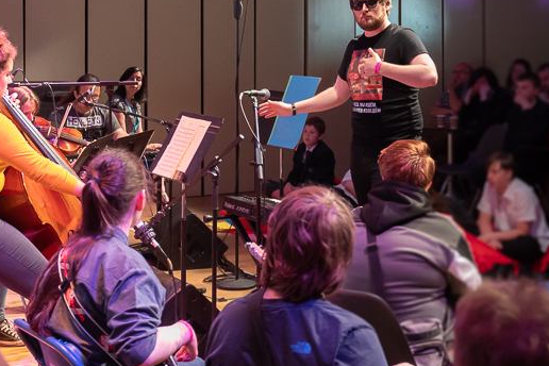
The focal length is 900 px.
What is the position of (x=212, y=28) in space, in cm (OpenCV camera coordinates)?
(-34, -86, 505)

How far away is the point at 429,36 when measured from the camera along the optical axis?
16.3ft

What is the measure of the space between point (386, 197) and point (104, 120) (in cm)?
252

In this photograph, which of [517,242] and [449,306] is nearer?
[449,306]

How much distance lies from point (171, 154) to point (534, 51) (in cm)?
354

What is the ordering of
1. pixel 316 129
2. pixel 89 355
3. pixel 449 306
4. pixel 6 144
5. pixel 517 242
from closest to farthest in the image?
pixel 89 355 → pixel 449 306 → pixel 6 144 → pixel 316 129 → pixel 517 242

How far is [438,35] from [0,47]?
8.06 feet

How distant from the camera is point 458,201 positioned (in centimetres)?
661

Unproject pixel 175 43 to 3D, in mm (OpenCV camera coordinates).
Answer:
(-546, -775, 5053)

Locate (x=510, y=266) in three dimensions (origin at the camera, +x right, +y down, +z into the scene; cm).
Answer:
(159, 57, 603)

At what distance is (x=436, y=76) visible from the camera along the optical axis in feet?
12.6

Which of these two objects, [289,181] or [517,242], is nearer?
[289,181]

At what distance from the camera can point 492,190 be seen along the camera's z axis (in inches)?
242

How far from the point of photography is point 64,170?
11.9 feet

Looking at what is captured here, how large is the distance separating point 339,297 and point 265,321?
0.54 meters

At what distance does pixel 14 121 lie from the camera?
13.1 ft

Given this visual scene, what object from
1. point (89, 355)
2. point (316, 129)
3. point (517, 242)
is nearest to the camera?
point (89, 355)

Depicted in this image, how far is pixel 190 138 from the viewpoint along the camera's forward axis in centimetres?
395

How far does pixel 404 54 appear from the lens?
3.81 meters

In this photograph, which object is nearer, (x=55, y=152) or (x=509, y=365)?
(x=509, y=365)

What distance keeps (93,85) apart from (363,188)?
1.86 m

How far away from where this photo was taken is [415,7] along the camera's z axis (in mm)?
5127

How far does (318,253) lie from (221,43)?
326 centimetres
